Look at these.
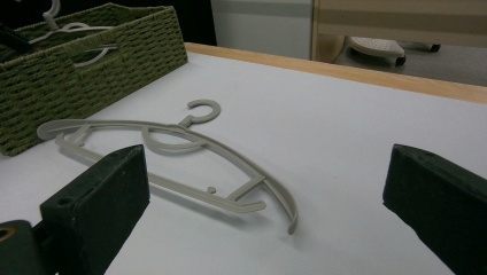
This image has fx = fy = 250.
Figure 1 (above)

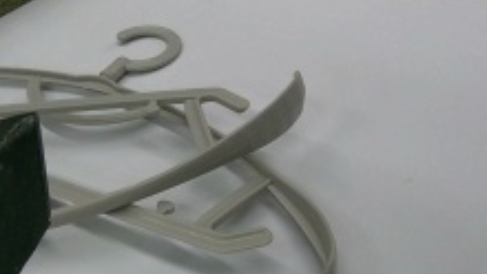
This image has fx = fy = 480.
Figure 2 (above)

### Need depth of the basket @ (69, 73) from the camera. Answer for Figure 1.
The scene depth at the basket @ (69, 73) is 394 mm.

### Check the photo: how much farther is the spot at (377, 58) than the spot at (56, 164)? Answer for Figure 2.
The front-to-back separation from the spot at (56, 164) back to the spot at (377, 58) is 48 mm.

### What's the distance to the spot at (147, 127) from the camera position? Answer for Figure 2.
The z-distance from the camera to the spot at (147, 127) is 323 mm.

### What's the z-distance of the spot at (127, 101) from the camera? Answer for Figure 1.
The spot at (127, 101) has a depth from the camera of 462 mm.

